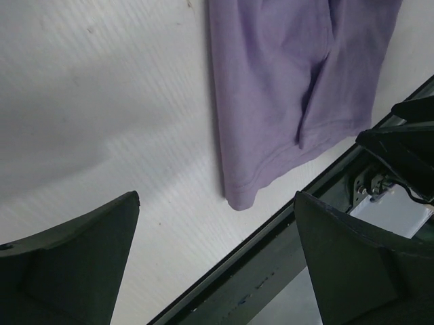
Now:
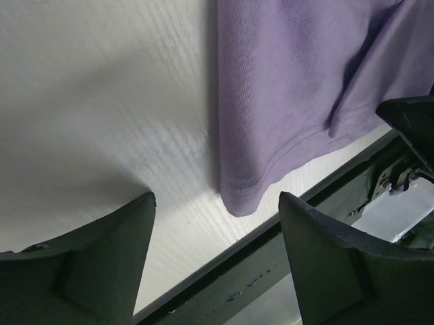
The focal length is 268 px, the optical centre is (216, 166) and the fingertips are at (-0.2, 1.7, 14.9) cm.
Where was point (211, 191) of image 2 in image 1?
[218, 195]
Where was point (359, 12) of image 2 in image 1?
[300, 68]
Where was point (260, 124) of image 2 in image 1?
[247, 140]
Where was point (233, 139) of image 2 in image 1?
[230, 152]
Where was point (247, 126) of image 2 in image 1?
[239, 141]
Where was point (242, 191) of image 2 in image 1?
[240, 188]
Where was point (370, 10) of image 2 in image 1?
[308, 66]
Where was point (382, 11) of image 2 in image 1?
[316, 64]
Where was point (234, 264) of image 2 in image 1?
[242, 265]
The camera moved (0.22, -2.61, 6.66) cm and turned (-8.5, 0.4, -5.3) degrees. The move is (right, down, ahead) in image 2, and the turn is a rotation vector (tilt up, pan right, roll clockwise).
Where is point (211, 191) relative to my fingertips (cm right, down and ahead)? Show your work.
Same point in image 1: (218, 195)
Lens distortion: small
With the camera's turn undone = (218, 195) rotated by (8.5, -0.4, 5.3) degrees = (215, 155)
Parallax in y = 155 − 191 = -36 px
Pixels from centre = 155 − 166 = -11 px
Depth = (focal length × move down − pixels from centre × move ahead) / parallax = (268 × (-2.61) − (-11) × 6.66) / (-36) = (-699.48 − (-73.26)) / (-36) = -626.22 / (-36) = 17.4 cm
Right of the camera = (x − centre x) × depth / focal length = (211 − 216) × 17.4 / 268 = -0.3 cm
Down from the camera = (y − centre y) × depth / focal length = (191 − 166) × 17.4 / 268 = 1.6 cm
Offset = (right, down, depth) − fingertips = (-0.3, 1.6, 17.4) − (-0.2, 1.7, 14.9) = (-0.1, -0.1, 2.5) cm
Is that point where the fingertips would close? no
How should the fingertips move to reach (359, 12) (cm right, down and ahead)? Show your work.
Same point in image 1: (300, 68)
Lens distortion: small
With the camera's turn undone = (300, 68) rotated by (8.5, -0.4, 5.3) degrees = (315, 29)
Parallax in x = 315 − 359 = -44 px
Pixels from centre = 315 − 216 = 99 px
Depth = (focal length × move right − pixels from centre × move ahead) / parallax = (268 × 0.22 − 99 × 6.66) / (-44) = (58.96 − 659.34) / (-44) = -600.38 / (-44) = 13.6 cm
Right of the camera ≈ 7.4 cm
Down from the camera ≈ -8.0 cm
Offset = (right, down, depth) − fingertips = (7.4, -8.0, 13.6) − (-0.2, 1.7, 14.9) = (7.6, -9.7, -1.3) cm
Is that point where the fingertips would close? no
